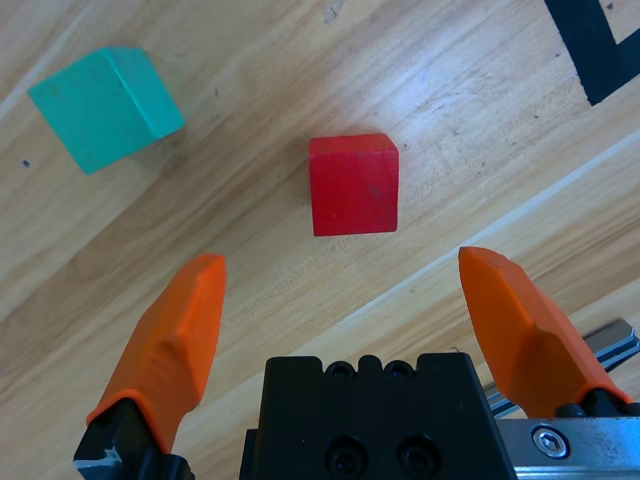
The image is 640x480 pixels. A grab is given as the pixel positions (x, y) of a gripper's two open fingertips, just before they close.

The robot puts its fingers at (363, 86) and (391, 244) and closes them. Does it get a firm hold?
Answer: Yes

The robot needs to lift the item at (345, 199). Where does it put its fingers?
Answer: [[291, 181], [409, 172]]

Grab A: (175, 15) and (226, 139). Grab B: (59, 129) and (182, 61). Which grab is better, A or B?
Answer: B

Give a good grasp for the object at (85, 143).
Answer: [[84, 5], [165, 188]]

